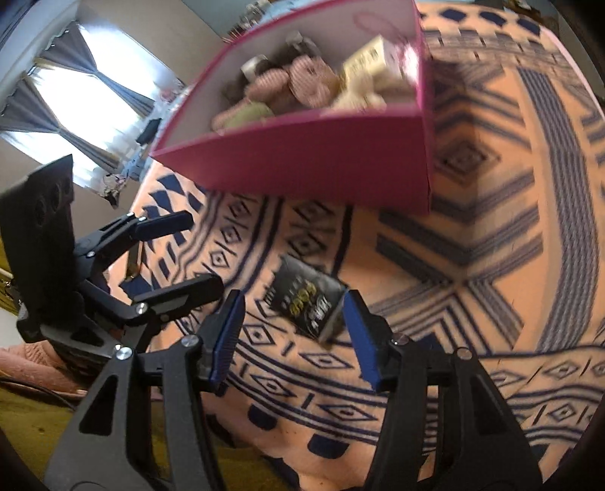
1. Estimate depth: the blanket at (472, 309). Give it in cm. No need to be exact. Spell it out.
twelve centimetres
2. Find which of the spot at (437, 221) and the spot at (380, 207) lies farther from the camera.
the spot at (380, 207)
3. If you stretched a string from the spot at (437, 221) straight to the black pack at (308, 300), how long would it be in cm? No need to be exact. Spell it out.
eleven centimetres
4. camera to the black pack at (308, 300) distance pls
Give it in cm. No need to be exact. Spell it out.
seventeen centimetres
5. Please verify whether the lens is less than 14 centimetres from the spot at (218, 176). True or false?
false
6. Which is at a greater distance from the camera, the spot at (283, 128) or the spot at (234, 361)?
the spot at (234, 361)
7. For this image, determine the depth of the spot at (199, 154). Give it in cm. No need to be exact. Spell it out.
eighteen centimetres
